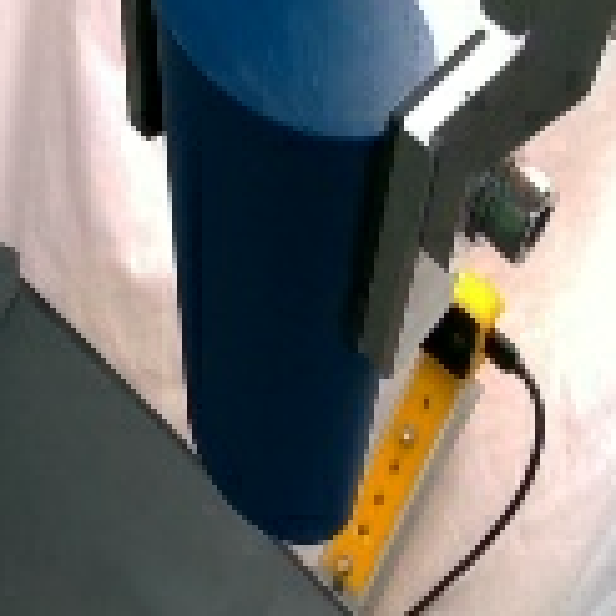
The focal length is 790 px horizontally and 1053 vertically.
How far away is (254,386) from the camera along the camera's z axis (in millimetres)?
140

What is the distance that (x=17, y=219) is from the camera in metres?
0.74

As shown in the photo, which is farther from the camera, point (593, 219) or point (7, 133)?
point (7, 133)

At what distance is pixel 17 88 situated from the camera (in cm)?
77.2

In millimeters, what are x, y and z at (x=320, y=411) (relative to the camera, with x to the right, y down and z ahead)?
(2, 14, 144)

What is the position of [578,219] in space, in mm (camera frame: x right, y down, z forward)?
(191, -46, 588)

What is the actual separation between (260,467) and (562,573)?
0.43 meters

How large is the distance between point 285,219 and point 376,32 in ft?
0.09

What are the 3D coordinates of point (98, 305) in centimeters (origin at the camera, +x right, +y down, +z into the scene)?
(-18.3, -0.2, 67.6)

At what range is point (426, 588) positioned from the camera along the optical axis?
569 millimetres

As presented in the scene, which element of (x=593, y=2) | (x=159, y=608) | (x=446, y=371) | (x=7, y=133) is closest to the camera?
(x=593, y=2)

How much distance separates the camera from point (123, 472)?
522 mm

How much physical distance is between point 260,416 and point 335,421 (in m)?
0.01

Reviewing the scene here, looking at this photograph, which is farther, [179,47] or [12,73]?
[12,73]

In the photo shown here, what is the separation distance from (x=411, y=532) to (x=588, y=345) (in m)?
0.16

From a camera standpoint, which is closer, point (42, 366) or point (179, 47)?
point (179, 47)

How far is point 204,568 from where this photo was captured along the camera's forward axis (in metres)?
0.49

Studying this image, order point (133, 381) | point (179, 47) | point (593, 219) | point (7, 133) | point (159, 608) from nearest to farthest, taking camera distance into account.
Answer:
point (179, 47)
point (159, 608)
point (593, 219)
point (133, 381)
point (7, 133)

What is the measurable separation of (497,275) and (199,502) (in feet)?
0.83

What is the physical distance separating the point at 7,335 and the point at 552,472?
0.40 meters

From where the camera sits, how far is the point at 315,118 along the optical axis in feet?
0.36

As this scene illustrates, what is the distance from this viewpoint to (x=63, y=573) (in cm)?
47.3

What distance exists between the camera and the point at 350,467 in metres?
0.16
